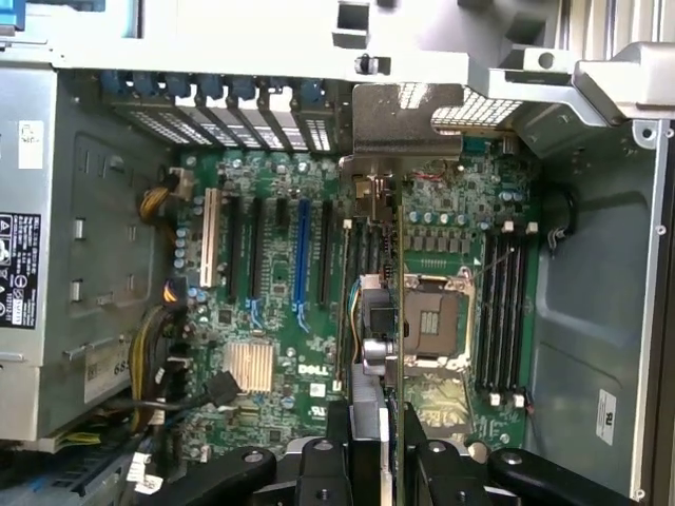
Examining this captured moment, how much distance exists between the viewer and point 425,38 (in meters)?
0.375

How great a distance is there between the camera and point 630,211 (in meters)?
0.240

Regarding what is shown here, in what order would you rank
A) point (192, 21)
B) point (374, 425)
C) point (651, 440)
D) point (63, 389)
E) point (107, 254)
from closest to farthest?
1. point (374, 425)
2. point (651, 440)
3. point (63, 389)
4. point (107, 254)
5. point (192, 21)

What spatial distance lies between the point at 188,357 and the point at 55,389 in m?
0.136

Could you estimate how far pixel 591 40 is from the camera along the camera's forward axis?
37.4cm

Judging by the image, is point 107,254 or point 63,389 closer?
point 63,389

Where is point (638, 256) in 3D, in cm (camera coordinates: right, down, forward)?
(16.8, -0.1, 22.9)

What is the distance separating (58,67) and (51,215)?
0.264ft

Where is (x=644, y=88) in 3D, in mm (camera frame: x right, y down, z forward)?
(158, -87, 211)

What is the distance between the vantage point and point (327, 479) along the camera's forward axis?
85 mm

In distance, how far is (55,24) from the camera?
0.740 ft

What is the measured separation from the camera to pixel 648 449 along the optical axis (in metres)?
0.213

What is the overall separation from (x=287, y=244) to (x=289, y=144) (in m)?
0.086

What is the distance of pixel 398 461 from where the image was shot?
10.5cm

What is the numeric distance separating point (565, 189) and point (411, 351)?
0.596 feet

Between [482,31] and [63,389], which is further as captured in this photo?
[482,31]

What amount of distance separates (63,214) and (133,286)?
0.311 ft

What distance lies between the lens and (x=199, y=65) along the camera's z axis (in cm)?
22.0

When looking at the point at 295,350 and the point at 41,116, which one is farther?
the point at 295,350

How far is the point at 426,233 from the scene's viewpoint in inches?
14.36

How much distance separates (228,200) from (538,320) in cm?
29.0

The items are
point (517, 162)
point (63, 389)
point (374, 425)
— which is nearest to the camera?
point (374, 425)

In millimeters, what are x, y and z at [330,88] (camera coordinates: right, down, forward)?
(-4, -106, 257)
